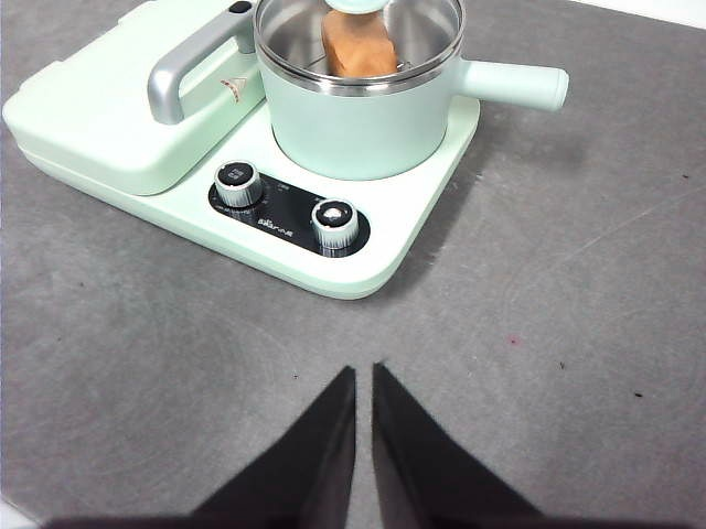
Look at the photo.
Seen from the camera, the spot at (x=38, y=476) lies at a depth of 32.1 cm.
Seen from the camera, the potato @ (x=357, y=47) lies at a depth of 36.9 cm.
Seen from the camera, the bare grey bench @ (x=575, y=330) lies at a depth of 38.3 cm.
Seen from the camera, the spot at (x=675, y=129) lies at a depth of 52.1 cm.
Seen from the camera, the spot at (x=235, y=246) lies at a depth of 37.1 cm.
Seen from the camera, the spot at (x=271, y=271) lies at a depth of 37.4 cm.
